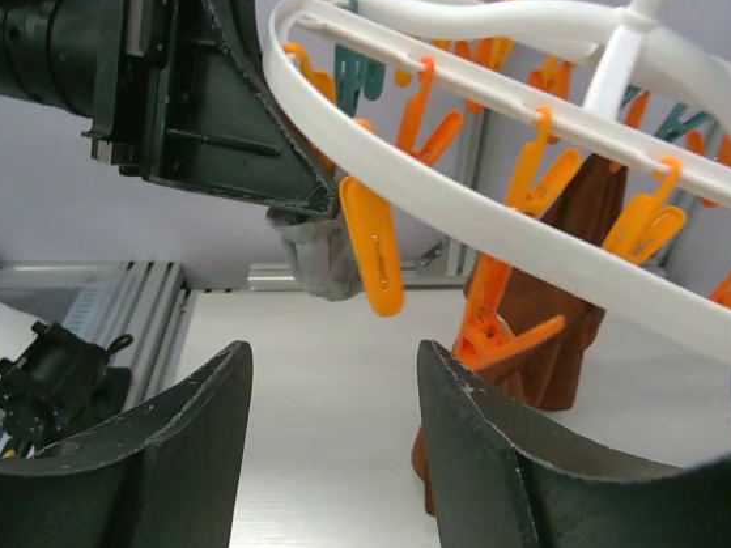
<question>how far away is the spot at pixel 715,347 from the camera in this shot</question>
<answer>~6.4 inches</answer>
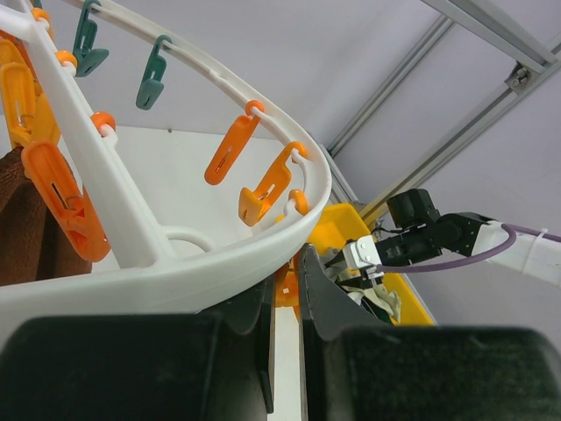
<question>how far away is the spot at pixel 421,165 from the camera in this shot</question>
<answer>~27.9 inches</answer>
